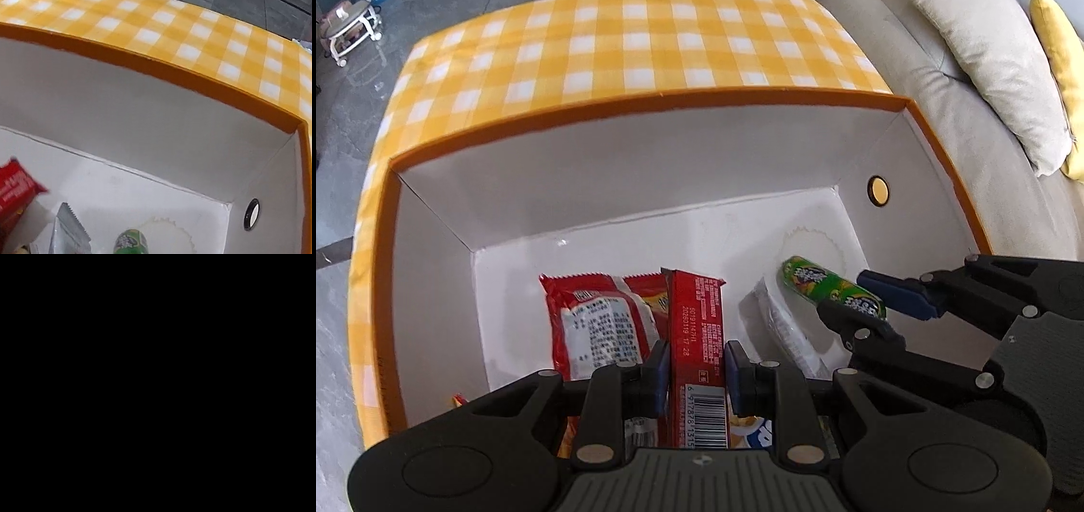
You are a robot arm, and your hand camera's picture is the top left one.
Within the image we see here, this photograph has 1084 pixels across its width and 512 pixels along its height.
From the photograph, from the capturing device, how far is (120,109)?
200 millimetres

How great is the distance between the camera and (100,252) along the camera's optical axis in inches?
7.95

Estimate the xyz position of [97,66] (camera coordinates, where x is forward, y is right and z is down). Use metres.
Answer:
(0.178, -0.034, -0.037)

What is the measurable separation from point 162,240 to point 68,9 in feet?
1.103

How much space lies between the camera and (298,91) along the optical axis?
1.254 ft

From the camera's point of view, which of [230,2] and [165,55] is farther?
[230,2]

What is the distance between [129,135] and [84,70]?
0.189ft

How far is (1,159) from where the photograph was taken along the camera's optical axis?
0.231 metres

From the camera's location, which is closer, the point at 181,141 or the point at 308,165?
the point at 308,165

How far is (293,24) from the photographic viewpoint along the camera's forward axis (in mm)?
1589

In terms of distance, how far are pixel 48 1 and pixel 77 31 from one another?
0.333 feet

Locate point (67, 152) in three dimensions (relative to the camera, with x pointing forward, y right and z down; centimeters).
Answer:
(24.7, -7.3, 2.0)

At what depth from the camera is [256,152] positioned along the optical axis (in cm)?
19.2

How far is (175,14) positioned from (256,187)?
0.315m

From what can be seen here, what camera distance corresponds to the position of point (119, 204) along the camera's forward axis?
0.228 metres

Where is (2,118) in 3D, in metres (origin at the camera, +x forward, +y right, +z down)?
(0.240, -0.130, -0.011)

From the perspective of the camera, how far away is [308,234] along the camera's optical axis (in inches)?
4.79

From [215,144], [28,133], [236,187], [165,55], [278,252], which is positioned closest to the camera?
[278,252]

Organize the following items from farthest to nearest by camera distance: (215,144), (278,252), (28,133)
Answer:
(28,133) → (215,144) → (278,252)

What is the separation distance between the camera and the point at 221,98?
0.568 feet

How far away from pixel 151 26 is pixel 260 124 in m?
0.270

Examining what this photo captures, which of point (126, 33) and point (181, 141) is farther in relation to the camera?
point (126, 33)

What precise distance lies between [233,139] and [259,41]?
1.007 feet
